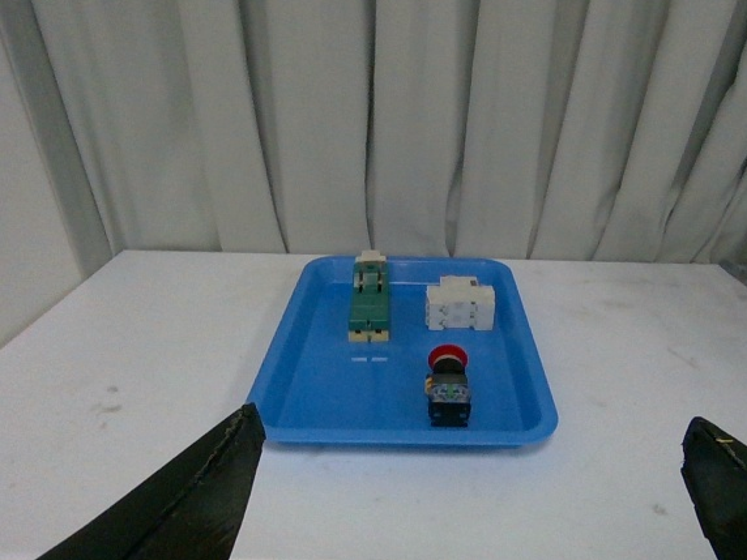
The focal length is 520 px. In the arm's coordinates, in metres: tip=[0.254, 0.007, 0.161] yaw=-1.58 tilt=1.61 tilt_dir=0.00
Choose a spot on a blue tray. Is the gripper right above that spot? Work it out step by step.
Blue tray: pixel (329, 389)
Where the gripper would land: below the image
Error right in the image ≈ -0.089 m
Error up in the image ≈ 0.329 m
Image right, in the arm's axes = (cos(yaw), sin(yaw)) = (cos(-1.58), sin(-1.58)) = (-0.009, -1.000)
Image up, in the arm's axes = (-sin(yaw), cos(yaw)) = (1.000, -0.009)
Move = error right * image right + error up * image up = -0.089 * (-0.009, -1.000) + 0.329 * (1.000, -0.009) = (0.330, 0.086) m
Target = tip + move = (0.254, 0.007) + (0.330, 0.086) = (0.584, 0.093) m
Length of the move = sqrt(0.330^2 + 0.086^2) = 0.341 m
Lined up (within 0.02 m)? 0.341 >= 0.02, so no
